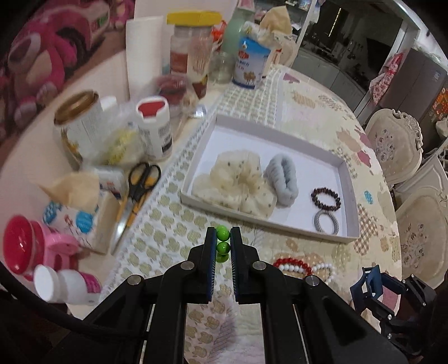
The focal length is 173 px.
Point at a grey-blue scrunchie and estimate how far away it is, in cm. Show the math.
Location: (283, 179)
Edge pixels: (272, 156), (294, 201)
Size in pixels = √((294 - 272)² + (201 - 156)²) = 50 px
Physical size ≈ 8.3 cm
Depth = focal length × physical size / size in pixels = 173 × 8.3 / 50 = 28.7 cm
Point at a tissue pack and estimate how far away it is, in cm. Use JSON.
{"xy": [81, 213], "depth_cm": 17.8}
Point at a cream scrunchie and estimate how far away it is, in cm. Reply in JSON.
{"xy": [238, 182], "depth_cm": 26.6}
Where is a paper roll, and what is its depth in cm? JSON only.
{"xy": [144, 53], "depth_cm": 24.8}
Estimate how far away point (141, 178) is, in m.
0.268
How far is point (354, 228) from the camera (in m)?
0.269
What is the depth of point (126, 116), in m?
0.229
